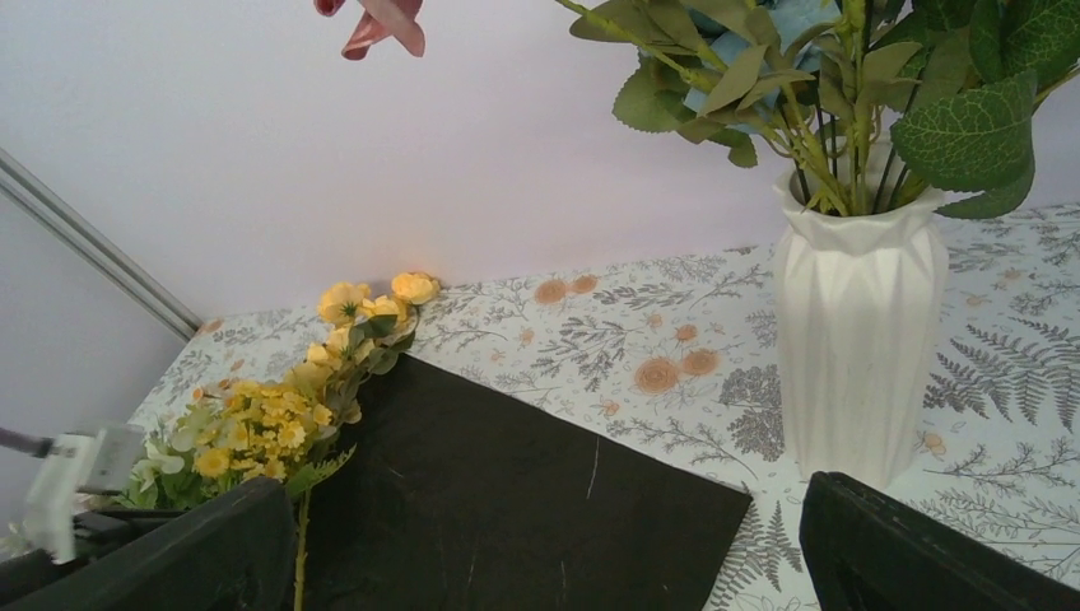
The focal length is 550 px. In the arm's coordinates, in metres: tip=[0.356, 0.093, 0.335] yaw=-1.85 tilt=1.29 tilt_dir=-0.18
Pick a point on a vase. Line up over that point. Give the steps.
Vase: at (860, 264)
Going straight down, the gripper lands: below the image
Gap right in the image ~ 0.110 m
Gap up in the image ~ 0.151 m
Image right, in the arm's axes = (cos(yaw), sin(yaw)) = (cos(-1.85), sin(-1.85)) = (-0.276, -0.961)
Image up, in the arm's axes = (-sin(yaw), cos(yaw)) = (0.961, -0.276)
Move = gap right * image right + gap up * image up = 0.110 * (-0.276, -0.961) + 0.151 * (0.961, -0.276) = (0.115, -0.147) m
Target = tip + move = (0.356, 0.093) + (0.115, -0.147) = (0.471, -0.054) m
Distance to move = sqrt(0.115**2 + (-0.147)**2) = 0.187 m
Lined up before the move (within 0.02 m)? 0.187 >= 0.02, so no
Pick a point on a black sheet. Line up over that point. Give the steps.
Black sheet: at (489, 509)
Going straight down, the gripper lands: below the image
Gap right in the image ~ -0.167 m
Gap up in the image ~ 0.180 m
Image right, in the arm's axes = (cos(yaw), sin(yaw)) = (cos(-1.85), sin(-1.85)) = (-0.276, -0.961)
Image up, in the arm's axes = (-sin(yaw), cos(yaw)) = (0.961, -0.276)
Move = gap right * image right + gap up * image up = -0.167 * (-0.276, -0.961) + 0.180 * (0.961, -0.276) = (0.219, 0.111) m
Target = tip + move = (0.356, 0.093) + (0.219, 0.111) = (0.575, 0.204) m
Distance to move = sqrt(0.219**2 + 0.111**2) = 0.246 m
Lined up before the move (within 0.02 m)? 0.246 >= 0.02, so no
